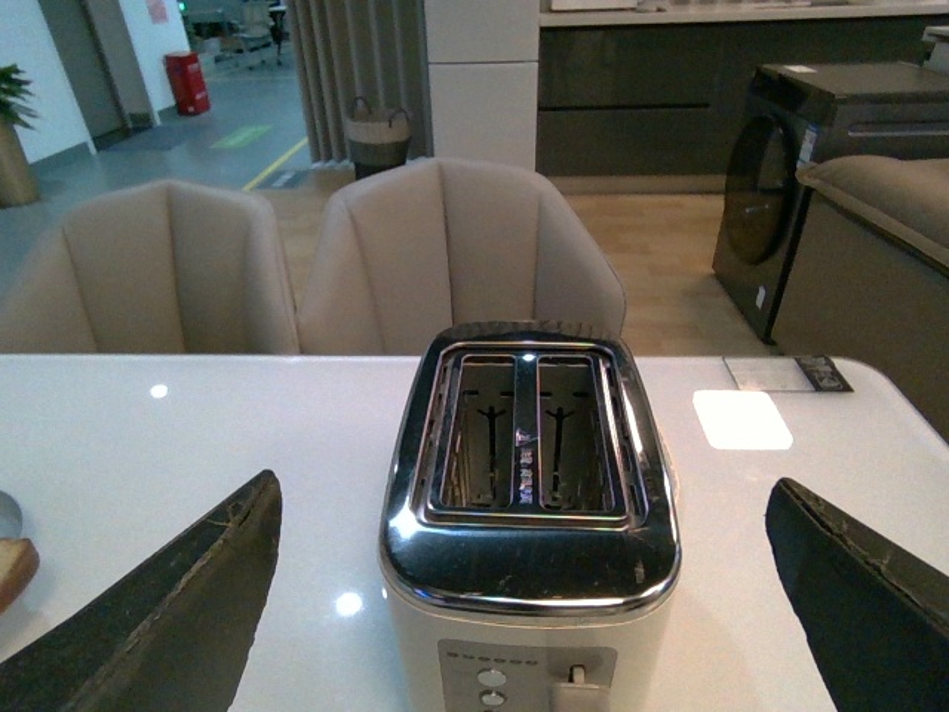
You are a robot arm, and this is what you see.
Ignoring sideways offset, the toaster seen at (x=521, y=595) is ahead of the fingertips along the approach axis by 9.9 centimeters.
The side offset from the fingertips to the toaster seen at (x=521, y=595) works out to 1.3 centimeters right.
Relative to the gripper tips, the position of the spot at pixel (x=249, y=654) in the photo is lower.
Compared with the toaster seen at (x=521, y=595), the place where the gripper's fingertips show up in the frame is higher.
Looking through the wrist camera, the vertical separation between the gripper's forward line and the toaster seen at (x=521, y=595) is 15.0 centimeters down.
